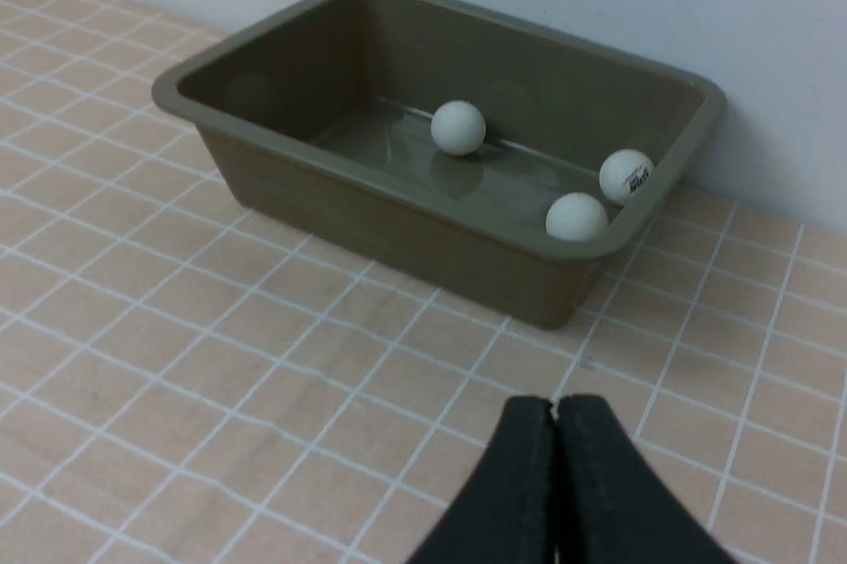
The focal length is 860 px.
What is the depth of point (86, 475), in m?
0.410
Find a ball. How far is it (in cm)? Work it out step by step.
Position in the image: (458, 126)
Opposite edges: (458, 100), (458, 156)
Apparent size = 156 - 100 = 56 px
Real size ~ 4.0 cm
Distance = focal length * real size / apparent size = 860 * 4.0 / 56 = 61.4 cm
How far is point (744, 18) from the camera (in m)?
0.562
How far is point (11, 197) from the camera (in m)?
0.572
